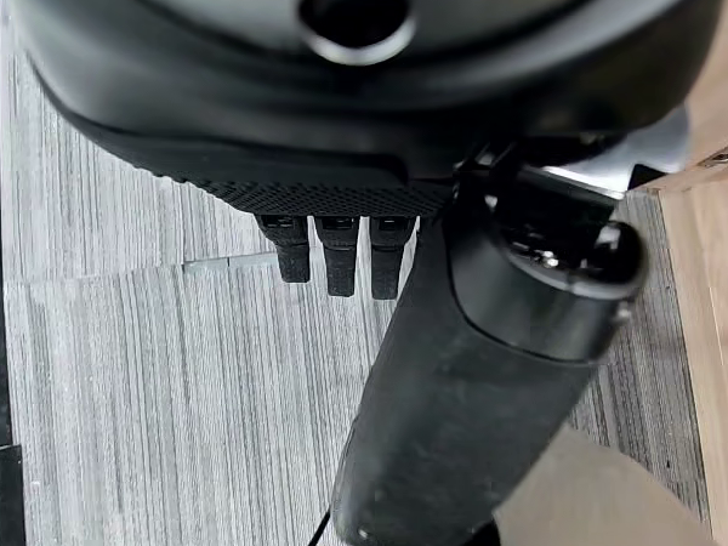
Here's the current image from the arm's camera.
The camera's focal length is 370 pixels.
* **the point at column 157, row 335 distance to camera:** 65.2 centimetres
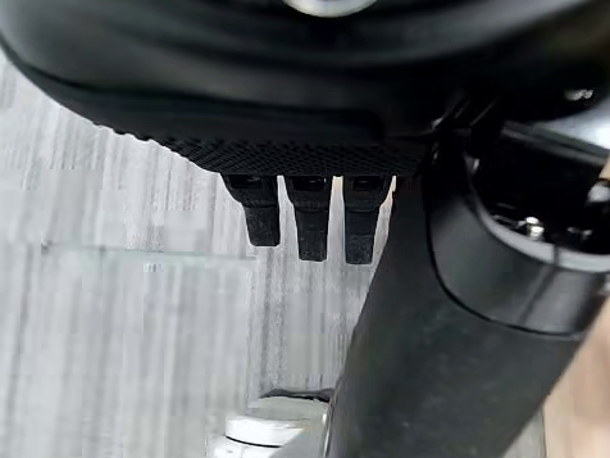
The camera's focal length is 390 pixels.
* **the point at column 487, row 412 distance to camera:** 5.9 centimetres
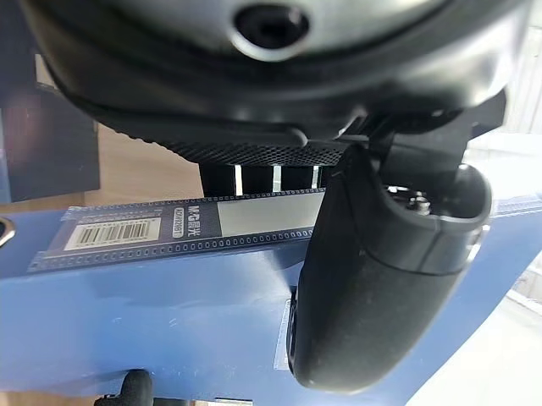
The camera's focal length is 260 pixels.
* **the point at column 174, row 322 distance to camera:** 13.3 centimetres
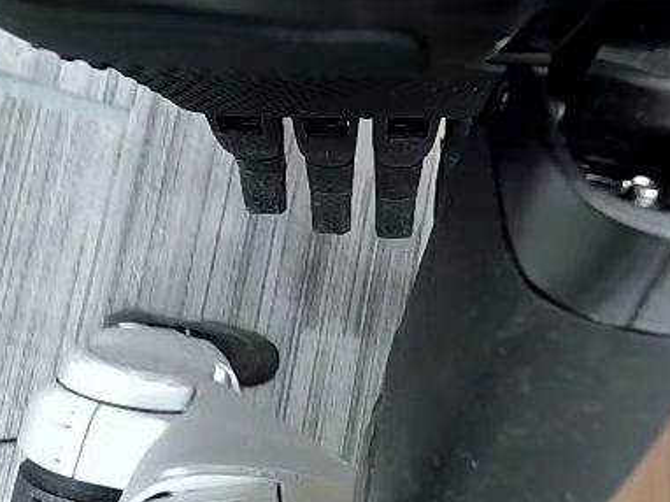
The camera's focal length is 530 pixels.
* **the point at column 64, row 160 distance to camera:** 57.5 centimetres
